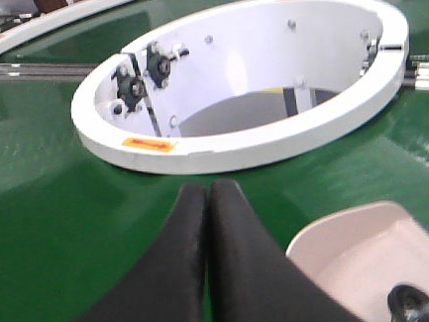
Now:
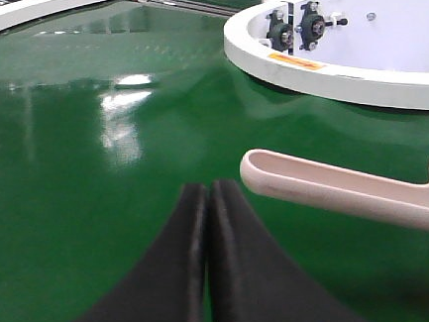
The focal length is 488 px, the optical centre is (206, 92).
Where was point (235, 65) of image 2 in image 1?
[92, 154]
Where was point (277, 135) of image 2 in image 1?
[151, 239]
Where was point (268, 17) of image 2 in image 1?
[114, 77]
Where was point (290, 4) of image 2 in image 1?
[132, 55]
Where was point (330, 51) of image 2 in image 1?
[181, 83]
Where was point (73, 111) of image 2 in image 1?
out of view
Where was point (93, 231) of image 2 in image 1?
out of view
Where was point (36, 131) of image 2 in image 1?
out of view
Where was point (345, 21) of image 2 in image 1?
[187, 51]
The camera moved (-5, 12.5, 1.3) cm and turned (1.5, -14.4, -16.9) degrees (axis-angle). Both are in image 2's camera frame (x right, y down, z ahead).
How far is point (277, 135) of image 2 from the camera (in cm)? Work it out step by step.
Same point in image 1: (151, 239)
Lens distortion: small
Corrected for the turn = (151, 239) rotated by (-1.5, 14.4, 16.9) degrees = (230, 247)
Shift in y = 247 - 135 = 112 px
Pixels from centre = 247 - 92 = 155 px
Depth = (focal length * move down - pixels from centre * move ahead) / shift = (488 * 12.5 - 155 * 1.3) / 112 = (6100 - 201.5) / 112 = 5898.5 / 112 = 52.7 cm
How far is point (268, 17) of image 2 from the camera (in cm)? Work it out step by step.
Same point in image 1: (114, 77)
Lens distortion: small
Corrected for the turn = (114, 77) rotated by (-1.5, 14.4, 16.9) degrees = (242, 82)
Shift in y = 82 - 17 = 65 px
Pixels from centre = 82 - 92 = -10 px
Depth = (focal length * move down - pixels from centre * move ahead) / shift = (488 * 12.5 - (-10) * 1.3) / 65 = (6100 - (-13)) / 65 = 6113 / 65 = 94.0 cm
